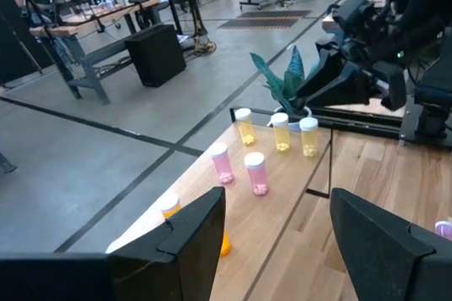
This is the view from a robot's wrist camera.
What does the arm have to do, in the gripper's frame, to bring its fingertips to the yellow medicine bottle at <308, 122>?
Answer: right 64 mm; down 41 mm; forward 306 mm
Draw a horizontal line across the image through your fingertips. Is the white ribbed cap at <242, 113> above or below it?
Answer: above
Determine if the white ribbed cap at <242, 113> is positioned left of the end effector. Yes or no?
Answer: yes
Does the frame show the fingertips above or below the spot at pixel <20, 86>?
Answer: below
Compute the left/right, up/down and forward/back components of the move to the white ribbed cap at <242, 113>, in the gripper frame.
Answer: left 38 mm; down 40 mm; forward 363 mm
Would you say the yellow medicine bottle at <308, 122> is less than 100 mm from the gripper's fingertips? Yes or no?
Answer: no
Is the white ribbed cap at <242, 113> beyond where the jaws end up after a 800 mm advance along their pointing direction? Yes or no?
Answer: no
